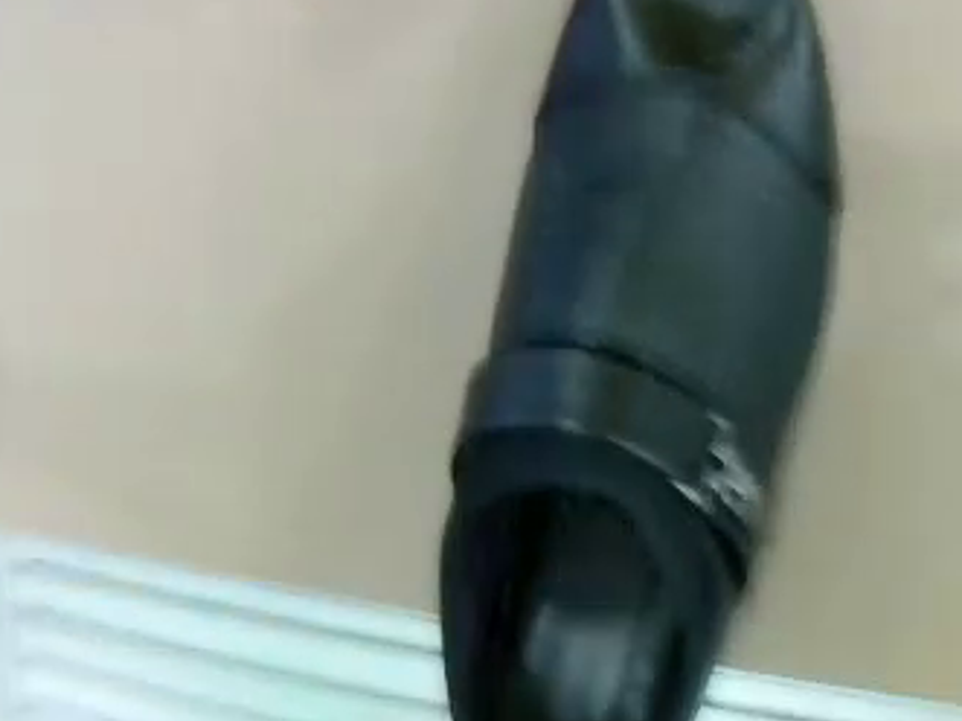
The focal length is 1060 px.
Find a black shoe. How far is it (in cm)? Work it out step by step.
Pixel: (661, 300)
Opposite edges: (493, 341), (789, 415)
Apparent size = sqrt((789 - 493)^2 + (415 - 341)^2) = 305 px
Real size: about 7.9 cm
Distance = focal length * real size / apparent size = 1060 * 7.9 / 305 = 27.5 cm
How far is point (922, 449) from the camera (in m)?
0.315
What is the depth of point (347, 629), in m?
0.527
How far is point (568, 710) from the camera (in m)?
0.256
